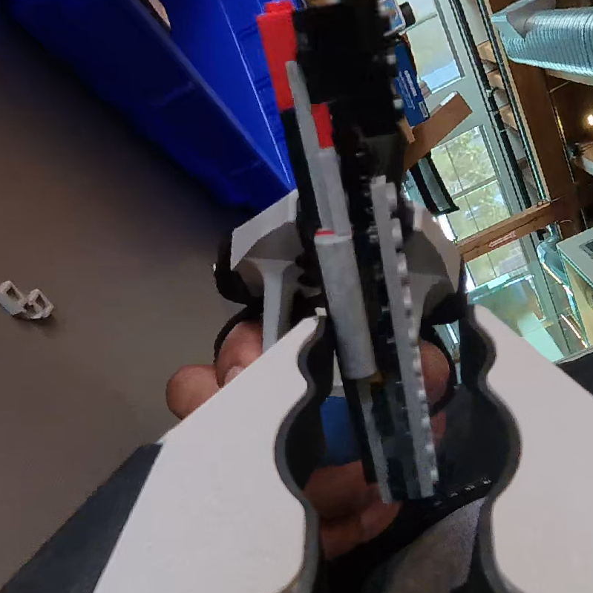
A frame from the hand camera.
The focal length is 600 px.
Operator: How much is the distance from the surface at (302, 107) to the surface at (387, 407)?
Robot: Around 2.7 inches.
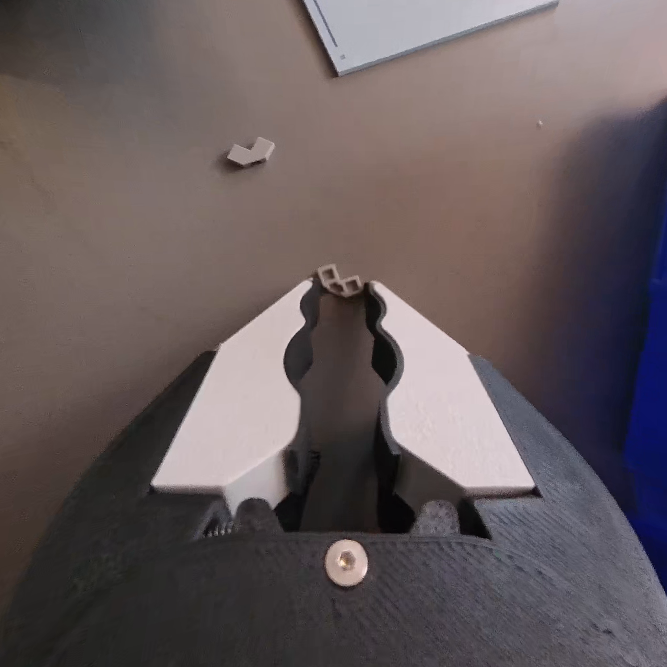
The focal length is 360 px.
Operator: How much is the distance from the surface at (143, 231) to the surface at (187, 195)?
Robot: Around 1.0 inches.
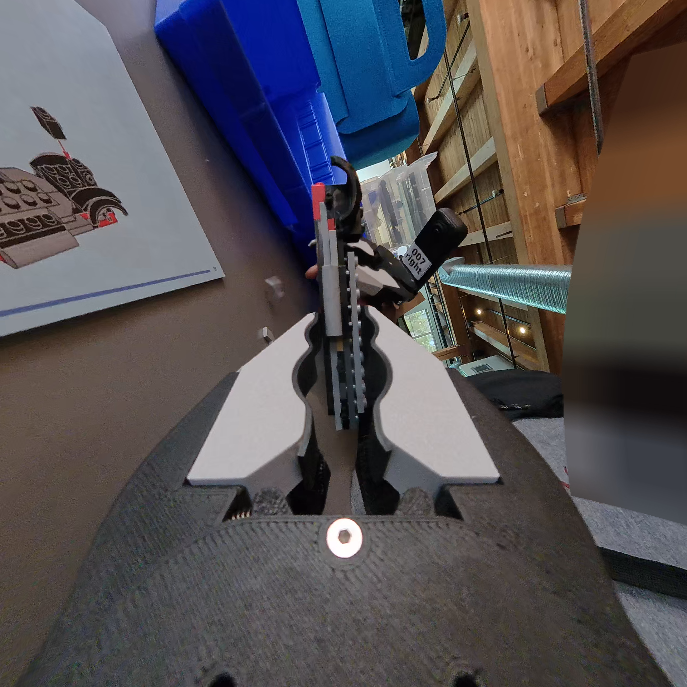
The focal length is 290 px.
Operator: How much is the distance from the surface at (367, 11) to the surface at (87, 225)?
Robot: Around 25.2 inches.
